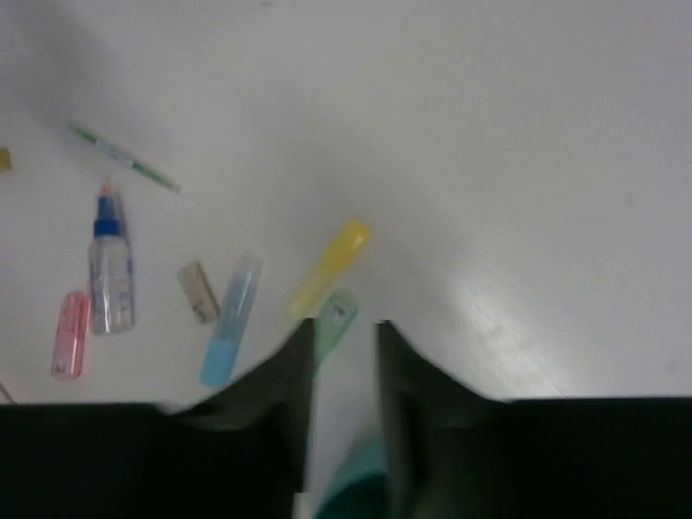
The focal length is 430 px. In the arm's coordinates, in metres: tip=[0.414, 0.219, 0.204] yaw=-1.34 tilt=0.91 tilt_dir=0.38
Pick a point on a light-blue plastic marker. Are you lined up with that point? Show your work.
Light-blue plastic marker: pixel (224, 343)
Going straight down, the gripper lands at: (396, 299)
Error right in the picture: about -0.155 m
Error up in the picture: about -0.039 m
Picture right, in the arm's axes = (cos(yaw), sin(yaw)) = (cos(-1.34), sin(-1.34)) = (0.229, -0.973)
Picture up, in the arm's axes = (-sin(yaw), cos(yaw)) = (0.973, 0.229)
Move = error right * picture right + error up * picture up = -0.155 * (0.229, -0.973) + (-0.039) * (0.973, 0.229) = (-0.073, 0.142) m
Goal = tip + move = (0.414, 0.219) + (-0.073, 0.142) = (0.341, 0.361) m
Distance to move = sqrt((-0.073)^2 + 0.142^2) = 0.160 m
Lined up (within 0.02 m)? 0.160 >= 0.02, so no
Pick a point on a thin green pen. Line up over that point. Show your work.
Thin green pen: pixel (111, 150)
Going straight down, the gripper lands at: (396, 299)
Error right in the picture: about -0.276 m
Error up in the picture: about 0.146 m
Picture right, in the arm's axes = (cos(yaw), sin(yaw)) = (cos(-1.34), sin(-1.34)) = (0.229, -0.973)
Picture up, in the arm's axes = (-sin(yaw), cos(yaw)) = (0.973, 0.229)
Move = error right * picture right + error up * picture up = -0.276 * (0.229, -0.973) + 0.146 * (0.973, 0.229) = (0.079, 0.302) m
Goal = tip + move = (0.414, 0.219) + (0.079, 0.302) = (0.493, 0.521) m
Distance to move = sqrt(0.079^2 + 0.302^2) = 0.312 m
Lined up already (within 0.02 m)? 0.312 >= 0.02, so no
